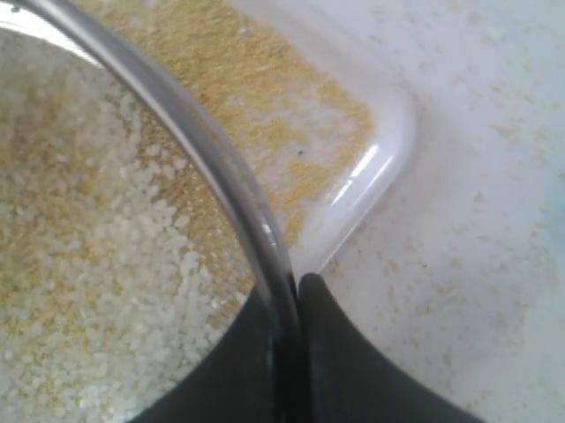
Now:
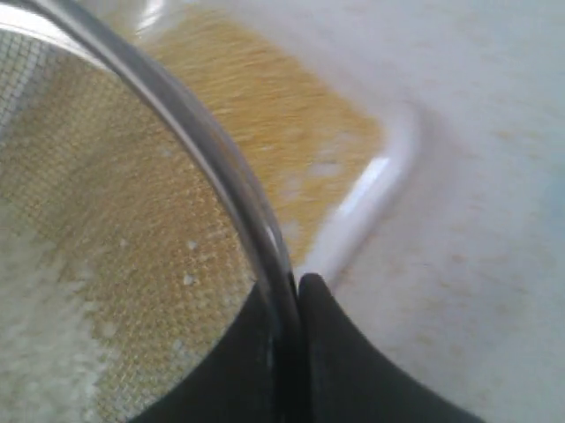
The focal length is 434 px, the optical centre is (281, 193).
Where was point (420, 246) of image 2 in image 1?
[413, 247]
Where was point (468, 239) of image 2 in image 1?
[464, 243]
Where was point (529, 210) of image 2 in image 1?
[532, 217]
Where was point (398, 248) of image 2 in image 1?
[389, 247]
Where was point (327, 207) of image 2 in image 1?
[316, 198]
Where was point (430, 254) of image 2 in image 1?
[422, 256]
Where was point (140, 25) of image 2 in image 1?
out of view
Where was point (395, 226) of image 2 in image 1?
[387, 223]
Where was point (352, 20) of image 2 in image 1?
out of view
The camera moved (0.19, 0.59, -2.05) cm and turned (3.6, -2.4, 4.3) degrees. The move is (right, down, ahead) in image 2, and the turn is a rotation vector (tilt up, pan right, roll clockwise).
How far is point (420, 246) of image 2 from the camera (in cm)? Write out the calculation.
Same point in image 1: (413, 247)
Lens distortion: small
With the camera's turn undone = (413, 247) rotated by (-3.6, 2.4, -4.3) degrees = (439, 265)
Parallax in x = 439 - 420 = 19 px
Pixels from centre = 439 - 281 = 158 px
Depth = (focal length * move right - pixels from centre * move ahead) / parallax = (434 * 0.19 - 158 * (-2.05)) / 19 = (82.46 - (-323.9)) / 19 = 406.36 / 19 = 21.4 cm
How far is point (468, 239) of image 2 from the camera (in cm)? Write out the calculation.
Same point in image 1: (464, 243)
Lens distortion: small
With the camera's turn undone = (464, 243) rotated by (-3.6, 2.4, -4.3) degrees = (492, 257)
Parallax in x = 492 - 468 = 24 px
Pixels from centre = 492 - 281 = 211 px
Depth = (focal length * move right - pixels from centre * move ahead) / parallax = (434 * 0.19 - 211 * (-2.05)) / 24 = (82.46 - (-432.55)) / 24 = 515.01 / 24 = 21.5 cm
